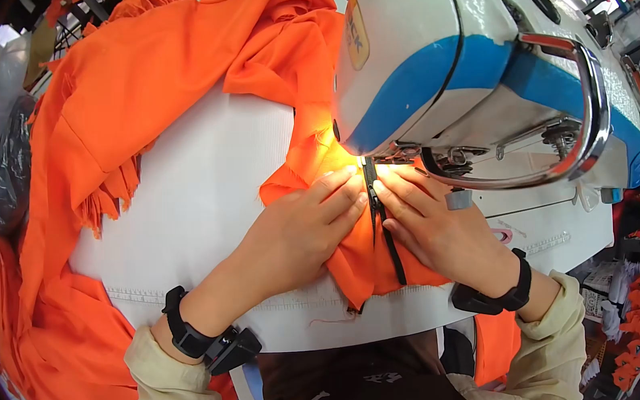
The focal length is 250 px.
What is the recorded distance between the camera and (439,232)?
19.5 centimetres

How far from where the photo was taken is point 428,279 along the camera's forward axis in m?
0.228

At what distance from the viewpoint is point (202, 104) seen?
264 mm

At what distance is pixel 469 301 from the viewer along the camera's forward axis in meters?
0.215

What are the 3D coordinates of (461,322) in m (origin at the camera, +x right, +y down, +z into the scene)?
(0.359, 0.315, 0.503)

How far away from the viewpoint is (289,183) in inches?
9.26

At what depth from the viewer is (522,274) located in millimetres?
174

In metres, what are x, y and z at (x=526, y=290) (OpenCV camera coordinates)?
(0.204, 0.091, 0.169)

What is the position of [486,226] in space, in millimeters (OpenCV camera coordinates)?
(155, 25, 193)

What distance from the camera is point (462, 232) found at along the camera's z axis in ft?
0.613

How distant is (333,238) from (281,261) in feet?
0.152

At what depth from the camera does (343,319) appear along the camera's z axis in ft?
0.809

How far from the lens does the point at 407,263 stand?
0.783 feet
